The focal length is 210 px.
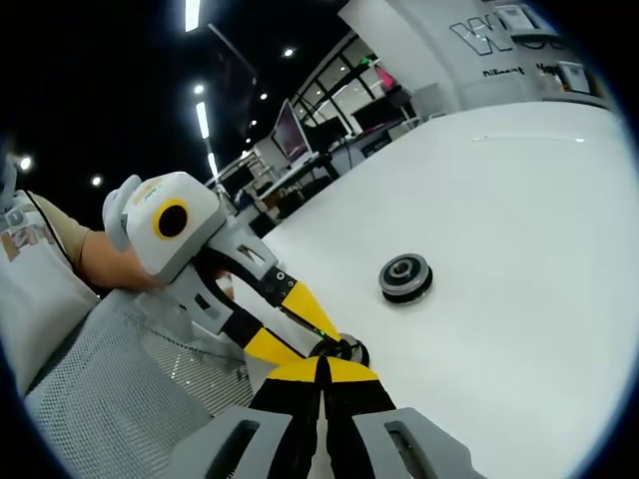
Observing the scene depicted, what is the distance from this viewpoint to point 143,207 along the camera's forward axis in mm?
95

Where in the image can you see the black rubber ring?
[345,352]

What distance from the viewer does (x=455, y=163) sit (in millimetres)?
289

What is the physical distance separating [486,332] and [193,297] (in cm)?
19.8

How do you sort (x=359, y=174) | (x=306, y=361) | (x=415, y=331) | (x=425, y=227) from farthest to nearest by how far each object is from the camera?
(x=359, y=174) > (x=425, y=227) > (x=415, y=331) > (x=306, y=361)

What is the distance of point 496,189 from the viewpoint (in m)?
0.179

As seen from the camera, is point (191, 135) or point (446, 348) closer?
point (446, 348)

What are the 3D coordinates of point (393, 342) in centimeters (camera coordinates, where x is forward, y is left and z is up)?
(13.1, -5.0, -6.3)

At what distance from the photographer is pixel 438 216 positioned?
211 millimetres

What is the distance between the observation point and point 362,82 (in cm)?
235.0

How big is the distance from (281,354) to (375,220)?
0.228m

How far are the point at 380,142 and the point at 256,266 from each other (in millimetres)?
2053

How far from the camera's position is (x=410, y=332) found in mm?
129

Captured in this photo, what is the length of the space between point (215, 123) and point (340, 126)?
2066mm

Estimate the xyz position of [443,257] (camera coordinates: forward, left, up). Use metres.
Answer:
(0.162, -0.106, -0.005)

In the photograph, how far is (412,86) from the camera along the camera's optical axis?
1543 mm

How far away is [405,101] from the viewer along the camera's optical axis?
165.9cm

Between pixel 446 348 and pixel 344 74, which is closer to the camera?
pixel 446 348
